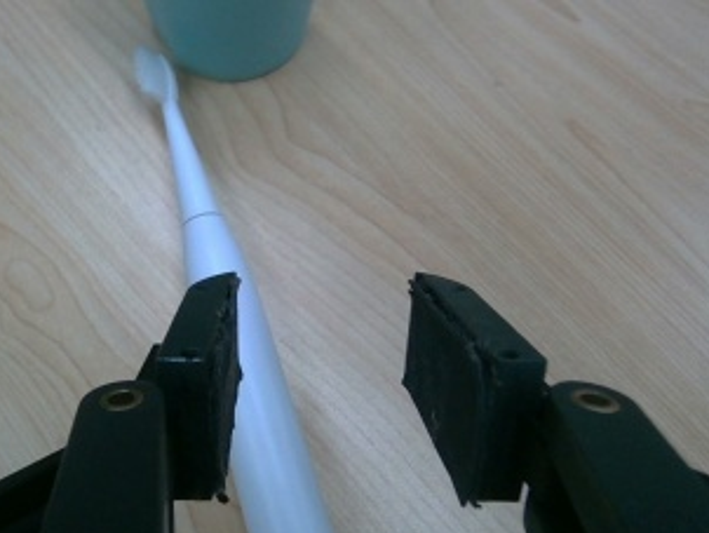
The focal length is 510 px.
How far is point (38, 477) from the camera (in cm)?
6.4
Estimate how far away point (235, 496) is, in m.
0.171
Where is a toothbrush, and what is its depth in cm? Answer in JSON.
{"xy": [289, 531], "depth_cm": 15.3}
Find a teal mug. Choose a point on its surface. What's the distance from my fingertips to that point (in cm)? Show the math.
Where the fingertips would meet: at (321, 311), depth: about 11.2 cm
Teal mug: at (231, 41), depth: about 20.7 cm
Ahead = object depth - fingertip depth = 20.7 - 11.2 = 9.5 cm
Right of the fingertips: about -2.9 cm
Down from the fingertips: about -10.4 cm
Distance = sqrt(ahead^2 + right^2 + down^2) = sqrt(9.5^2 + (-2.9)^2 + (-10.4)^2) = 14.4 cm
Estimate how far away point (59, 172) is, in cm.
20.8
